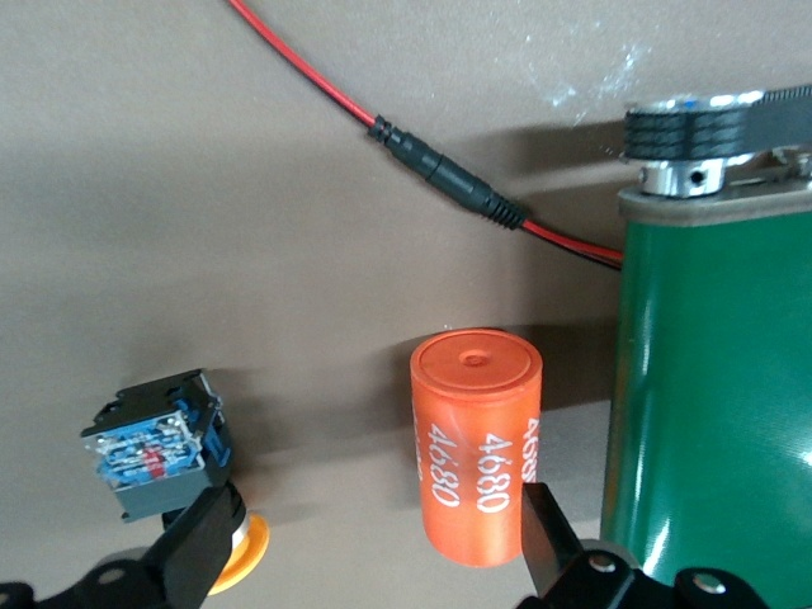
Prompt: Let me know the length of the orange cylinder.
[a] 6.7 in
[b] 3.6 in
Response: b

Prompt: Any idea how wide the orange cylinder is?
[a] 1.7 in
[b] 0.4 in
[c] 0.7 in
[d] 1.1 in
Response: a

Prompt: Depth reading at the orange cylinder?
[a] 6.4 in
[b] 21.8 in
[c] 11.8 in
Response: a

